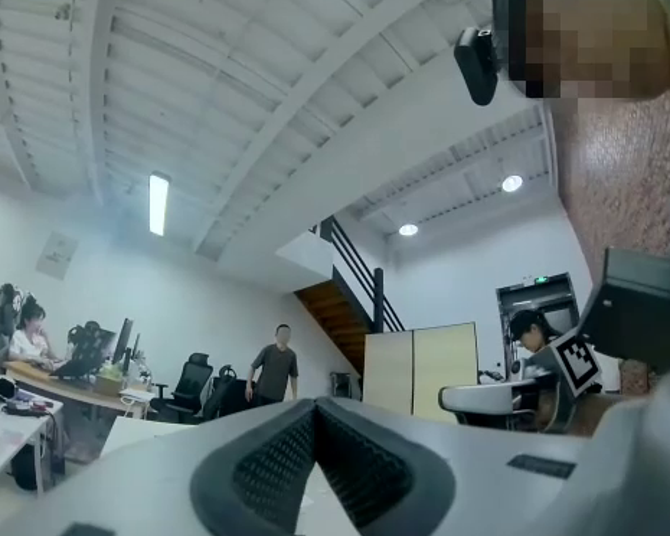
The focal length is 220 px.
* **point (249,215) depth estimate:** 307.1 cm
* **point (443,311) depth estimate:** 678.1 cm
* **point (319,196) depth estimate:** 215.8 cm
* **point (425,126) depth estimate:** 140.1 cm
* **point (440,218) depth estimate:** 816.9 cm
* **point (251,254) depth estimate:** 326.1 cm
